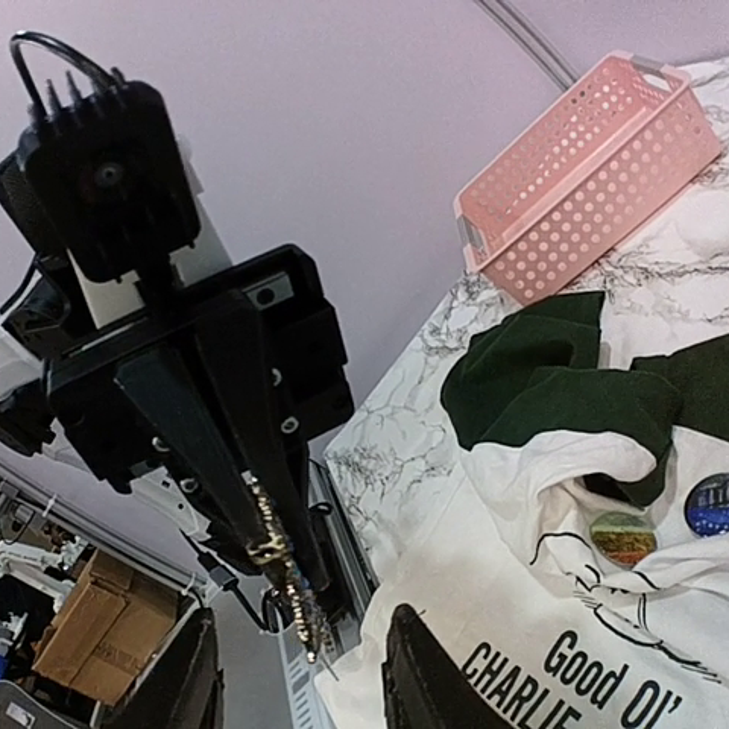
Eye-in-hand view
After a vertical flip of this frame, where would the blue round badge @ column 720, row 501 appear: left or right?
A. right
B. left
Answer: A
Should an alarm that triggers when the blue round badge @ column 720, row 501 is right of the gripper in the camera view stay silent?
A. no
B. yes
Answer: A
